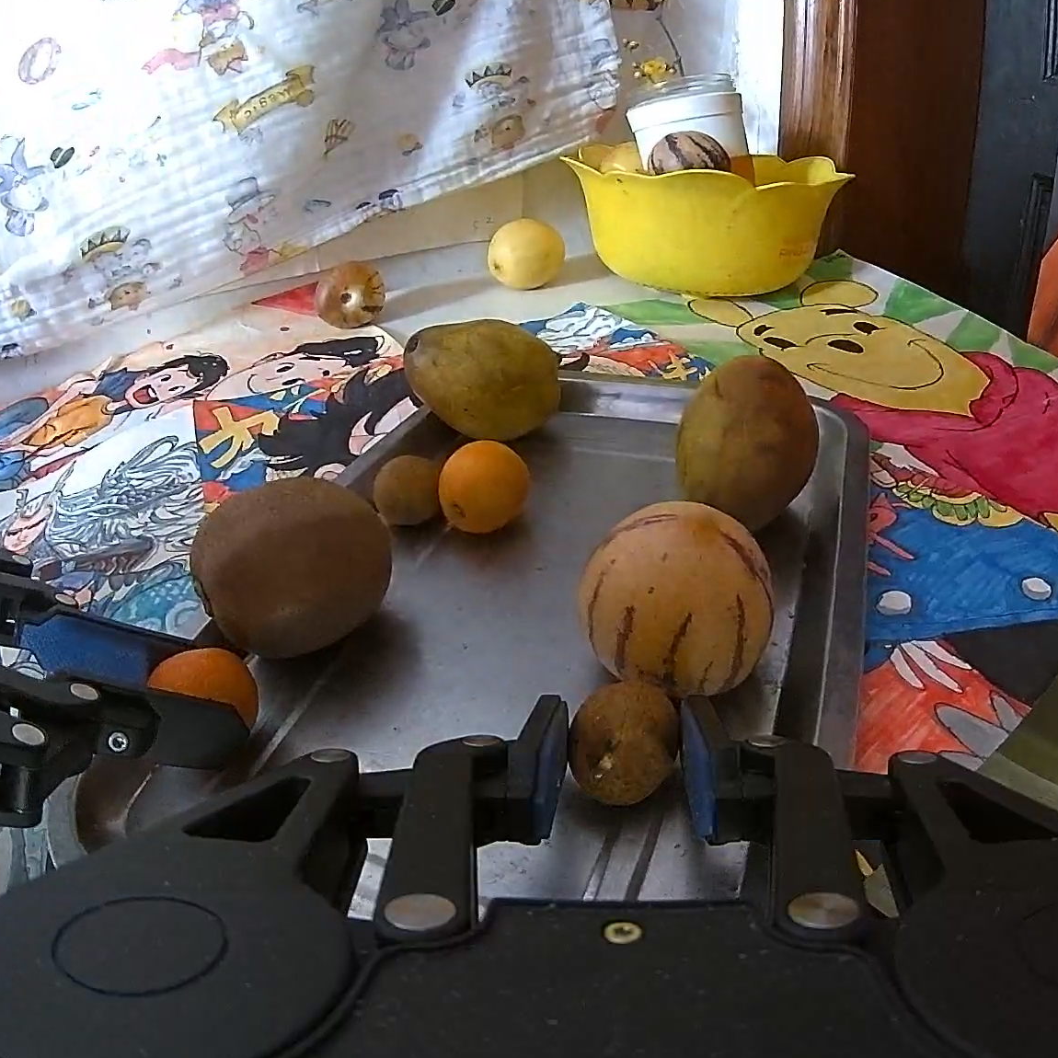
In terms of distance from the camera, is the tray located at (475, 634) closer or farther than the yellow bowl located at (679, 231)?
closer
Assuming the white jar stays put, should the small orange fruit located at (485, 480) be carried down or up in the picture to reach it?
up
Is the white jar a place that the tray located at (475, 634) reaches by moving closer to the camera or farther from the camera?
farther
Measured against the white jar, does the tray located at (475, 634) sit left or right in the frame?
left
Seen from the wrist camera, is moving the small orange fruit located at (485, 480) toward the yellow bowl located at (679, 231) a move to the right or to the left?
right
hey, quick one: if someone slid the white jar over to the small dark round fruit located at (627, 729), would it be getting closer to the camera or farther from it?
closer
